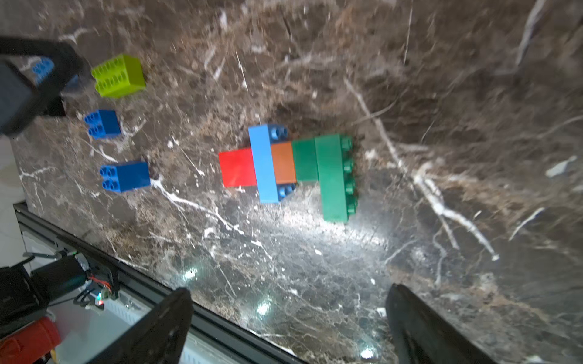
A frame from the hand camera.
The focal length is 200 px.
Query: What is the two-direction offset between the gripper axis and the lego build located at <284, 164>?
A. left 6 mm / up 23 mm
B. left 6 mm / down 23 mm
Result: A.
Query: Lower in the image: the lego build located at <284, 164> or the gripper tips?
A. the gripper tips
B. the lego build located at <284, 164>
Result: A.
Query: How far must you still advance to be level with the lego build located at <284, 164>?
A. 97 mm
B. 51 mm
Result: A.
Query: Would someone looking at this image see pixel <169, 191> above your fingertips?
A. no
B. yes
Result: B.
